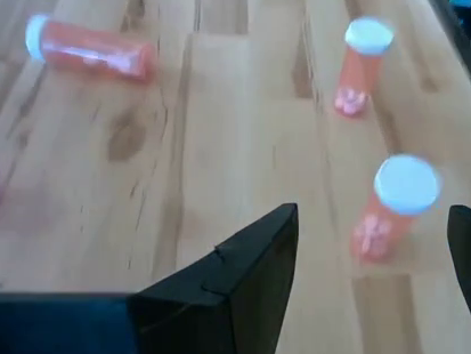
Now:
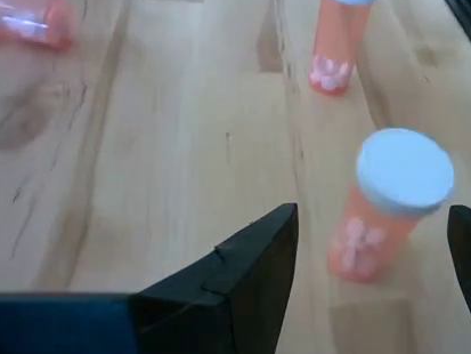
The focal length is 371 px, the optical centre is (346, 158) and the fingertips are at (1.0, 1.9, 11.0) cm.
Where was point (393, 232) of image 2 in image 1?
[397, 225]
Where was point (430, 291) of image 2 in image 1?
[425, 268]
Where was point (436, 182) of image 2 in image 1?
[426, 191]
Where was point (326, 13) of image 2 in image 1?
[350, 59]
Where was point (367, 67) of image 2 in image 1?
[380, 96]
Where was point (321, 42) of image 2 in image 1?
[344, 78]
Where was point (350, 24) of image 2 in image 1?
[368, 68]
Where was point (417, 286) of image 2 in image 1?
[415, 264]
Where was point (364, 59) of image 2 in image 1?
[377, 90]
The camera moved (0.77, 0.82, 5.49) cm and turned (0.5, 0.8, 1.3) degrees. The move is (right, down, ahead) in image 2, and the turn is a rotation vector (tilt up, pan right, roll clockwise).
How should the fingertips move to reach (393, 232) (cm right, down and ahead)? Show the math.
Same point in image 1: (397, 225)
Lens distortion: small
Without the rotation = (397, 225) rotated by (-0.5, -0.8, -1.3) degrees = (393, 227)
Shift in y = 227 - 232 = -5 px, too small to triangulate
Estimated depth ~ 11.1 cm
Right of the camera = (x - centre x) * depth / focal length = (393 - 346) * 11.1 / 371 = 1.4 cm
Down from the camera = (y - centre y) * depth / focal length = (232 - 158) * 11.1 / 371 = 2.2 cm
Offset = (right, down, depth) - fingertips = (1.4, 2.2, 11.1) - (1.0, 1.9, 11.0) = (0.4, 0.3, 0.1) cm
Is that point where the fingertips would close? yes
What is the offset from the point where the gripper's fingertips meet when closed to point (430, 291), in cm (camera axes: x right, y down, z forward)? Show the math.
Same point in image 1: (425, 268)
Lens distortion: small
Without the rotation = (425, 268) rotated by (-0.5, -0.8, -1.3) degrees = (422, 269)
Shift in y = 269 - 291 = -22 px
Pixels from centre = 269 - 158 = 111 px
Depth = (focal length * move down - pixels from centre * move ahead) / shift = (371 * 0.82 - 111 * 5.49) / (-22) = (304.22 - 609.39) / (-22) = -305.17 / (-22) = 13.9 cm
Right of the camera = (x - centre x) * depth / focal length = (430 - 346) * 13.9 / 371 = 3.1 cm
Down from the camera = (y - centre y) * depth / focal length = (291 - 158) * 13.9 / 371 = 5.0 cm
Offset = (right, down, depth) - fingertips = (3.1, 5.0, 13.9) - (1.0, 1.9, 11.0) = (2.1, 3.1, 2.9) cm
Is that point where the fingertips would close? no
